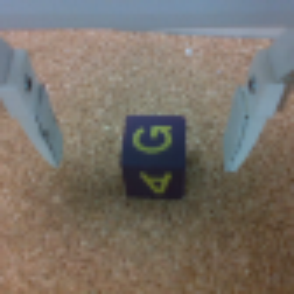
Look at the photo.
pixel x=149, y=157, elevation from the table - 1.4 in
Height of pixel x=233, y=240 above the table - 0.0 in
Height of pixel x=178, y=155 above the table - 1.4 in
